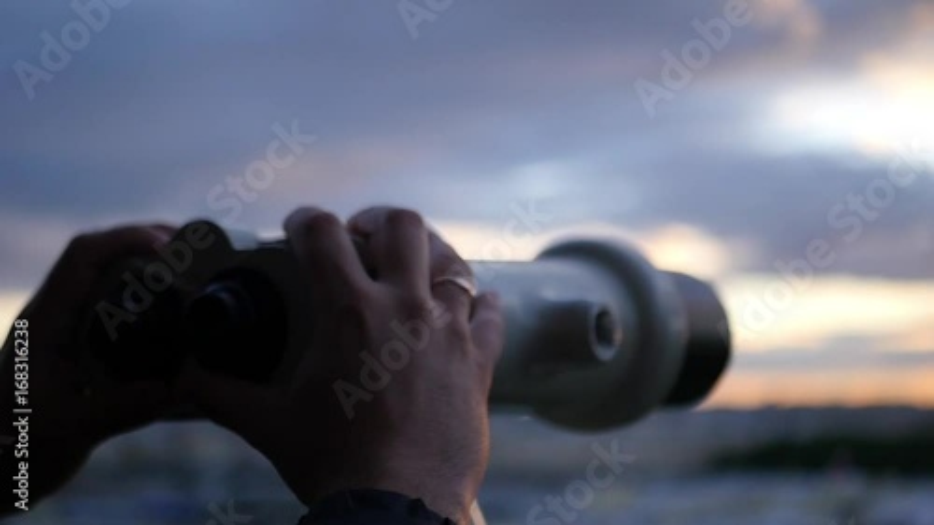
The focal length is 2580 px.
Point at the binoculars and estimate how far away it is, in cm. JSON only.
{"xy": [546, 361], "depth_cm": 140.9}
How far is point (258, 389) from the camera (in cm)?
129.5
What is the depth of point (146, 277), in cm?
136.1
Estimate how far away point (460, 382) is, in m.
1.29
